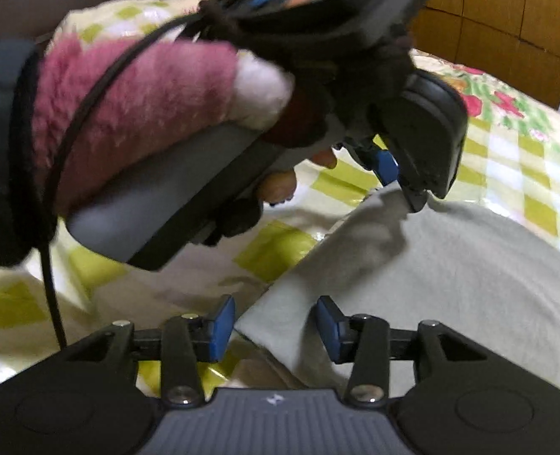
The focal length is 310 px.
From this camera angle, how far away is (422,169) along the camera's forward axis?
0.143m

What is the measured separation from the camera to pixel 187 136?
8.8cm

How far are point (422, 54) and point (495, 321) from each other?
1.148 meters

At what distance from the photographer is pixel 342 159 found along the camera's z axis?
32.4 cm

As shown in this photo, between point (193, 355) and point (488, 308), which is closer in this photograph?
point (193, 355)

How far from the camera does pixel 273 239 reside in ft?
0.798

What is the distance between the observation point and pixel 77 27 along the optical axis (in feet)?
1.733

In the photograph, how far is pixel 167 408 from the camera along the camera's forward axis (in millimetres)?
51

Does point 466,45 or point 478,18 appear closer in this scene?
point 478,18

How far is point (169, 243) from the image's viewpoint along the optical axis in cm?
10.3

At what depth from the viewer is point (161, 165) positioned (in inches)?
3.47

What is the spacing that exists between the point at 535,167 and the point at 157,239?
513mm

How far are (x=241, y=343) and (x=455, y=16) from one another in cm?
234.2

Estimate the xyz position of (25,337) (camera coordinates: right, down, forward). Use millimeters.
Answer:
(-157, 69, 137)

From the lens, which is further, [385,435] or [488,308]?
[488,308]

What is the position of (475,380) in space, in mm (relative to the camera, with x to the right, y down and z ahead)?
(44, 34, 53)

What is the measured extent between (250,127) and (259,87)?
0.015 meters

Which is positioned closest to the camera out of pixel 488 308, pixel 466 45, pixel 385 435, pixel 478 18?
pixel 385 435

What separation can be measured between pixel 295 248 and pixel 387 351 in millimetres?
165

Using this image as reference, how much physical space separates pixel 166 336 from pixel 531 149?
58.1cm

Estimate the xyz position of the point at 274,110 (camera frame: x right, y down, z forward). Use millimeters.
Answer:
(-2, -35, 90)

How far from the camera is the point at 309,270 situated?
7.04 inches

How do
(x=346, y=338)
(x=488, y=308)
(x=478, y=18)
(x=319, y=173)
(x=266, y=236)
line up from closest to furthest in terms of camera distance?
(x=346, y=338) < (x=488, y=308) < (x=266, y=236) < (x=319, y=173) < (x=478, y=18)
